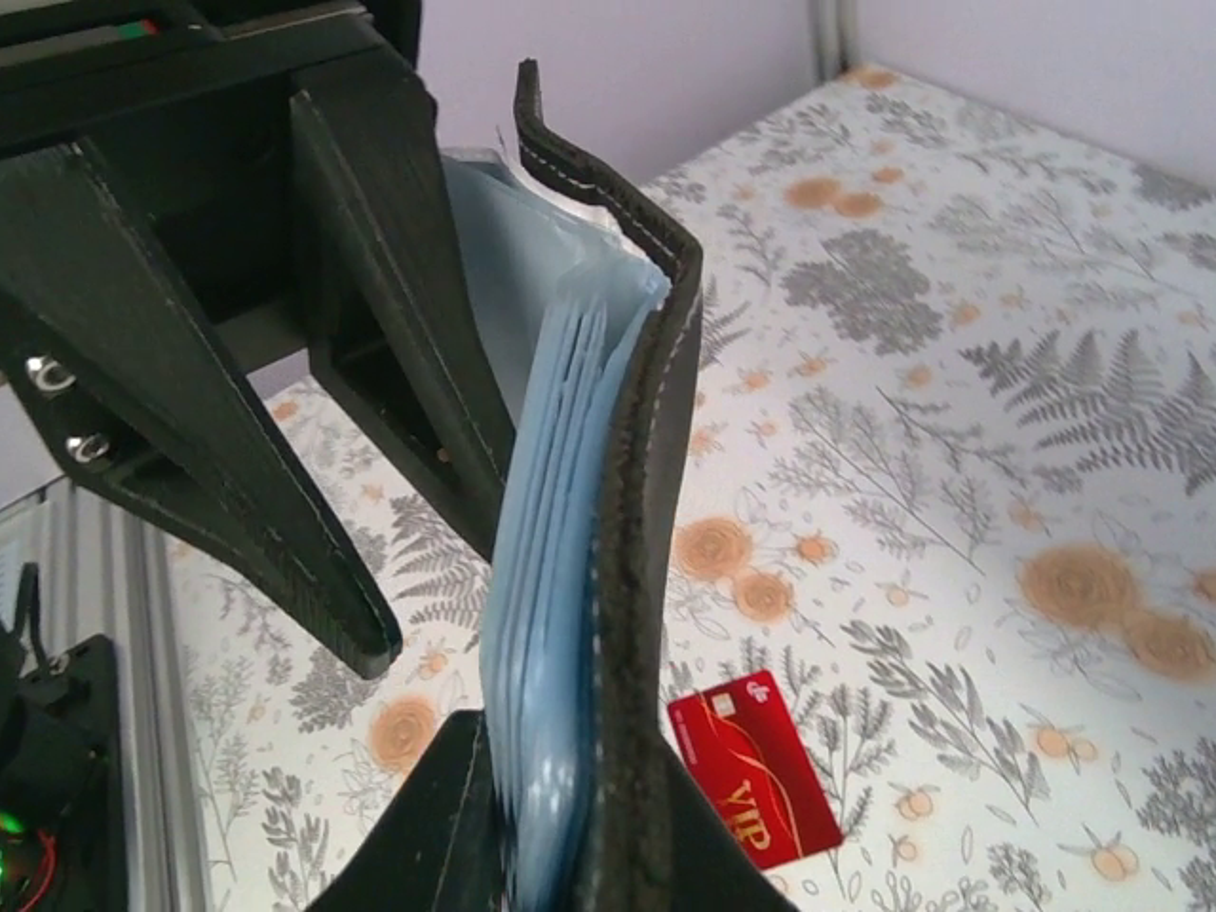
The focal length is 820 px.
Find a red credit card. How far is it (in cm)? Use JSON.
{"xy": [738, 740], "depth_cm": 37.9}
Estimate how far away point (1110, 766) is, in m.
0.325
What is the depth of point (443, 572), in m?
0.502
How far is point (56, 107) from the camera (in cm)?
10.5
